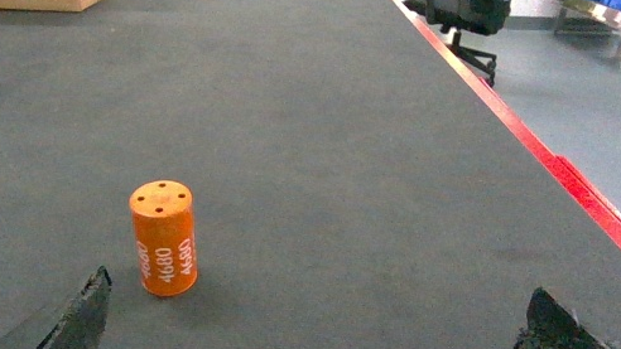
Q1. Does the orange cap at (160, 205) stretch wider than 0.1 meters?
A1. no

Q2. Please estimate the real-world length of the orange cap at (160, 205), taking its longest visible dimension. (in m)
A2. 0.088

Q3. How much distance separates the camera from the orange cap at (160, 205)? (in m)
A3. 0.361

